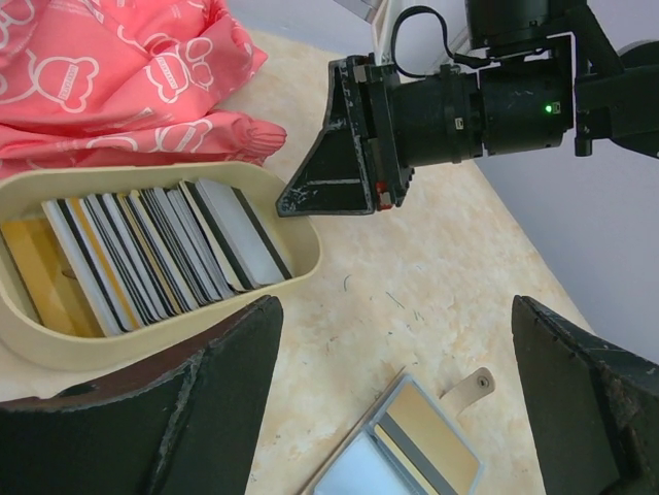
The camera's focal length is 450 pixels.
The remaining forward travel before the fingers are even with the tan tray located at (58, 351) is 0.6 inches.
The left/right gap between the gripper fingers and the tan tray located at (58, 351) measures 6.2 inches to the left.
